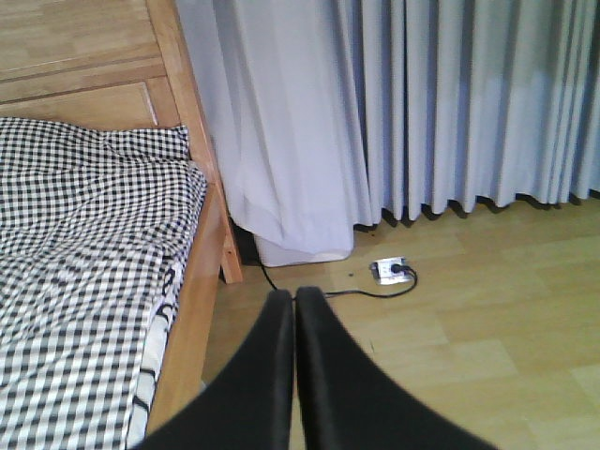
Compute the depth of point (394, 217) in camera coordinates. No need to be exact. Maybe 6 feet.
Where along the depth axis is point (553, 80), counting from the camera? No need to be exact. Roughly 5 feet.
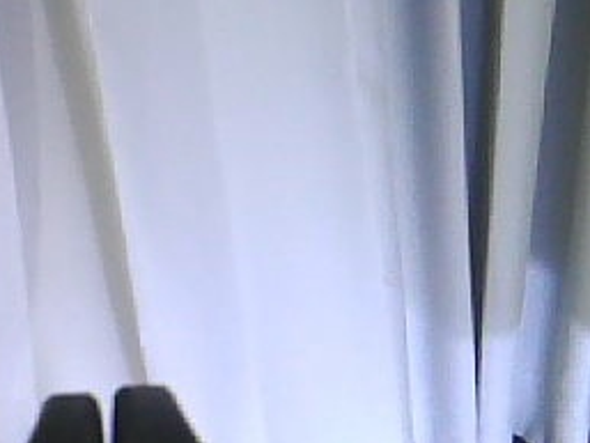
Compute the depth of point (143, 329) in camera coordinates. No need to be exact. Maybe 3 feet.
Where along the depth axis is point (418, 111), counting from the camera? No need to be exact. Roughly 4 feet.
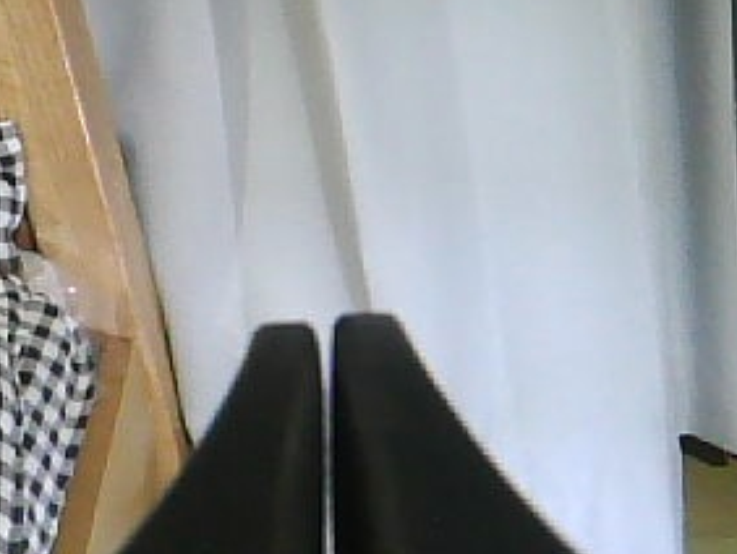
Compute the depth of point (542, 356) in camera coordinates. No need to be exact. Maybe 4 feet.
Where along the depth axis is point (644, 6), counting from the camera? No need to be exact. Roughly 3 feet.
